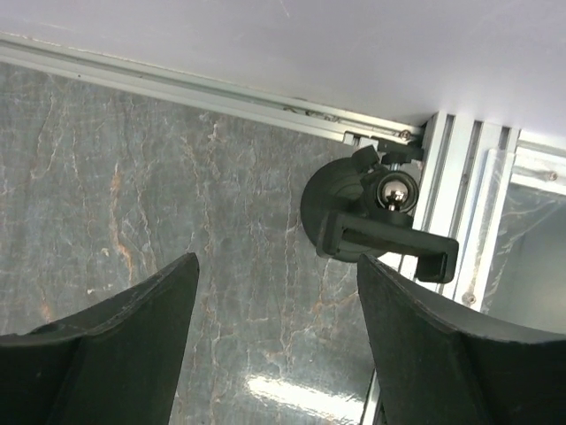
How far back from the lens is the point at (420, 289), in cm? 10.1 centimeters
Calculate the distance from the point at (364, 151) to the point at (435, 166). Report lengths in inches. 7.2 inches
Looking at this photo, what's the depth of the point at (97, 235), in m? 0.390 meters
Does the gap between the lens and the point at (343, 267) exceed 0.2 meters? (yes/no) yes
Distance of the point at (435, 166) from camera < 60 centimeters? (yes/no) yes
